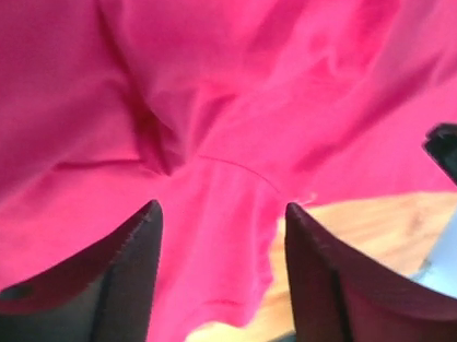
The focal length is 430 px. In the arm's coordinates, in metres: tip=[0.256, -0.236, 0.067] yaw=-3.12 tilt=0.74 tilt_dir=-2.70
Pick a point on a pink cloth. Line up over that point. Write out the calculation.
Pink cloth: at (88, 54)
Where the gripper would land: (159, 162)
Error right in the image ~ -0.019 m
Error up in the image ~ 0.048 m
Image right, in the arm's axes = (cos(yaw), sin(yaw)) = (cos(-3.12), sin(-3.12)) = (-1.000, -0.022)
Image up, in the arm's axes = (-sin(yaw), cos(yaw)) = (0.022, -1.000)
Move = error right * image right + error up * image up = -0.019 * (-1.000, -0.022) + 0.048 * (0.022, -1.000) = (0.020, -0.048) m
Goal = tip + move = (0.256, -0.236) + (0.020, -0.048) = (0.276, -0.284) m
Distance to move = sqrt(0.020**2 + (-0.048)**2) = 0.052 m
Already lined up (within 0.02 m)? 0.052 >= 0.02, so no
